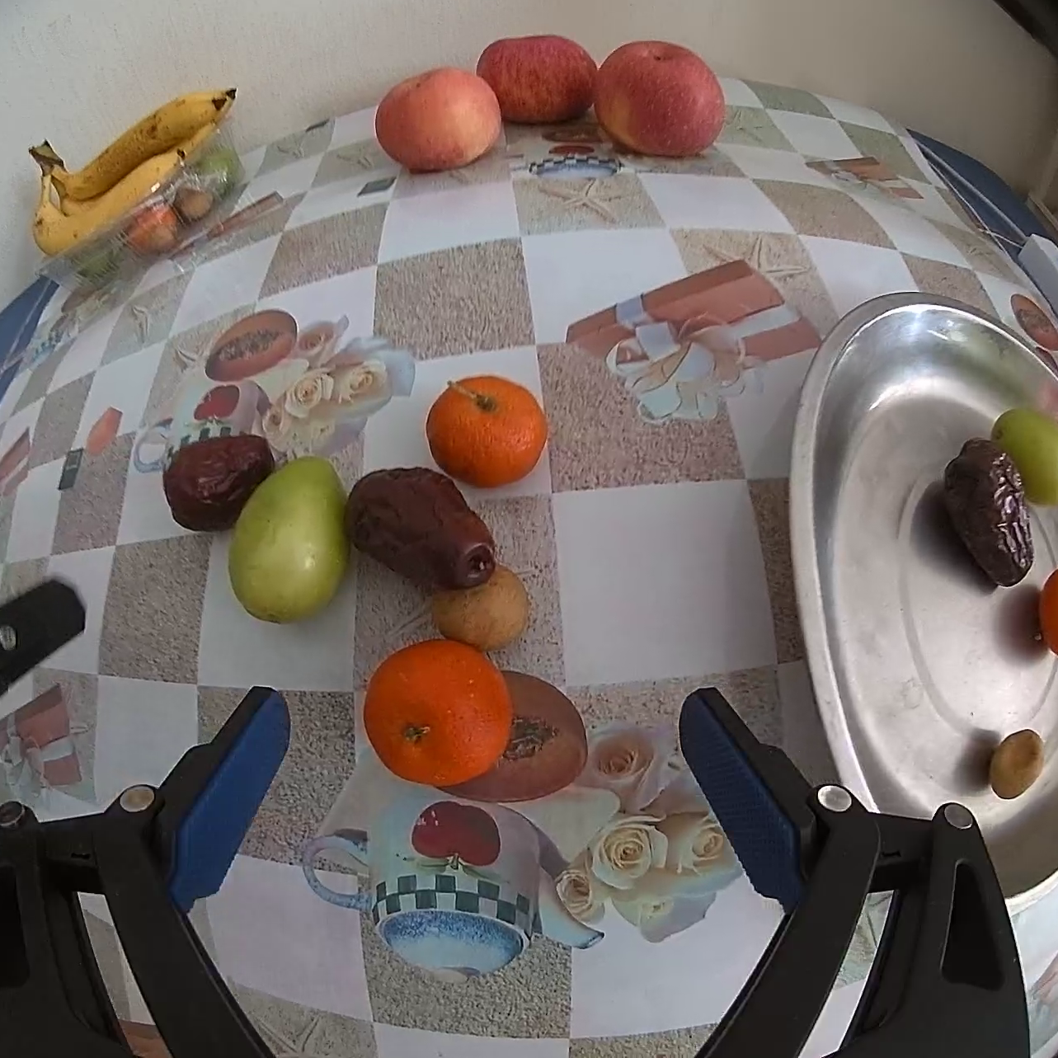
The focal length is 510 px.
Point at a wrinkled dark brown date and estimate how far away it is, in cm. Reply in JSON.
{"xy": [420, 527], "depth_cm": 12.6}
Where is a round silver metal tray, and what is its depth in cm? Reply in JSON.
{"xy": [863, 514], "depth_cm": 13.6}
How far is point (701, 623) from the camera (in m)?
0.140
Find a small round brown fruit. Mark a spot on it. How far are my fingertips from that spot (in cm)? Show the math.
Where the fingertips would meet: pixel (485, 692), depth ≈ 12.9 cm
Small round brown fruit: pixel (481, 607), depth ≈ 13.1 cm
Forward = object depth - fingertip depth = 13.1 - 12.9 = 0.2 cm
Right of the fingertips ≈ -0.1 cm
Down from the fingertips ≈ -2.2 cm
Distance = √(forward² + right² + down²) = √(0.2² + (-0.1)² + (-2.2)²) = 2.2 cm
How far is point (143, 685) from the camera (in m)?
0.167
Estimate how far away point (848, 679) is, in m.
0.121
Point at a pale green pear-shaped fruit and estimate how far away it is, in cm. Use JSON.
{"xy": [290, 541], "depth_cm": 13.5}
